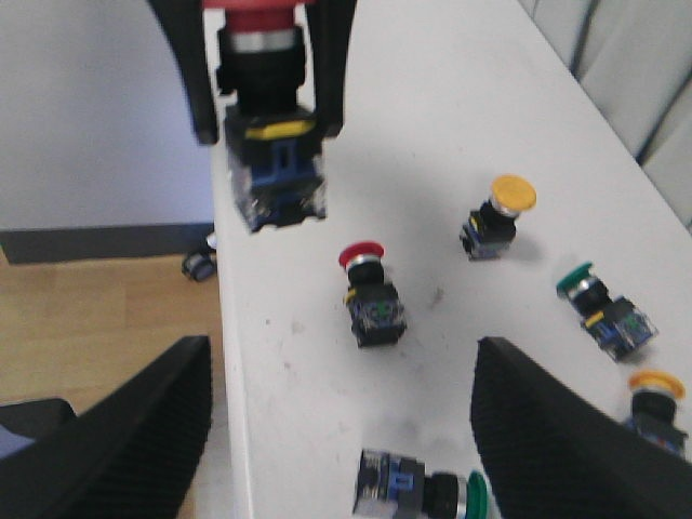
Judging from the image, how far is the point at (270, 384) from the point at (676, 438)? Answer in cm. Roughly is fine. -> 30 cm
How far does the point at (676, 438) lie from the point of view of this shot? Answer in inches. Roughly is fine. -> 15 in
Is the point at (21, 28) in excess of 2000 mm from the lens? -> nope
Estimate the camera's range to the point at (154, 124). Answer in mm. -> 972 mm
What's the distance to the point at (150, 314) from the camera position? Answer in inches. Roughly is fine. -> 46 in
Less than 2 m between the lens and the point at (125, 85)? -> yep
